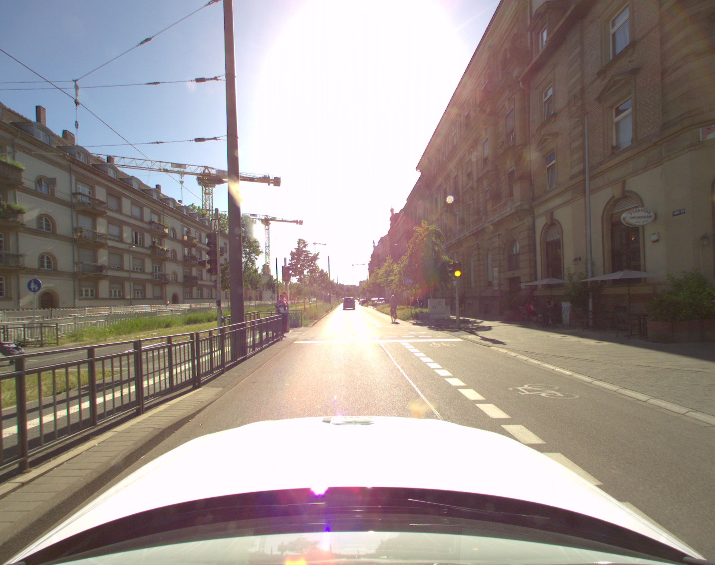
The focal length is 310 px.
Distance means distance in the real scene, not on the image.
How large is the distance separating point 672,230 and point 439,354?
28.8 feet

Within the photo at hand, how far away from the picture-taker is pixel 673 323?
908cm

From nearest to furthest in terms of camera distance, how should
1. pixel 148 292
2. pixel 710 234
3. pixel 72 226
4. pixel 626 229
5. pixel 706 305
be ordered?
pixel 706 305
pixel 710 234
pixel 626 229
pixel 72 226
pixel 148 292

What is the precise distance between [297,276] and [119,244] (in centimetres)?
2322

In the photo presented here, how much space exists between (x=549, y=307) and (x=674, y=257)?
5.31 meters

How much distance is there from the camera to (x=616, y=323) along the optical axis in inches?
493

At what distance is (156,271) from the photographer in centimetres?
4007

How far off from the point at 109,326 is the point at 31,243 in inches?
612

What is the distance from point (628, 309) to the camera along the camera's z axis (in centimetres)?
1205

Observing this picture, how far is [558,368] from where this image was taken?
6.54 meters

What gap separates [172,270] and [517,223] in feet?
143

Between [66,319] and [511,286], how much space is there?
25687 millimetres

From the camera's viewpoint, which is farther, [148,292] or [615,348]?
[148,292]

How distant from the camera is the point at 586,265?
13.9 metres

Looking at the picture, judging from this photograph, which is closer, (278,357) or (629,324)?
(278,357)

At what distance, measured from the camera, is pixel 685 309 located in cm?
906

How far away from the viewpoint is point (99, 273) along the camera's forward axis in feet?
99.7

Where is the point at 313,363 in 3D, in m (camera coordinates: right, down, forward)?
(-1.06, 1.91, 7.28)

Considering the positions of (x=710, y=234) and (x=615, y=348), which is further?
(x=710, y=234)

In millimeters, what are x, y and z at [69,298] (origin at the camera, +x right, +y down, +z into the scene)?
(-26018, 1466, 26740)

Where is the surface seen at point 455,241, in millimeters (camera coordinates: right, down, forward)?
(8701, -3545, 28474)

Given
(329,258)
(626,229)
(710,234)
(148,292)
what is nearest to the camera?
(710,234)

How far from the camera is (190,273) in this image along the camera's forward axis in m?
48.7
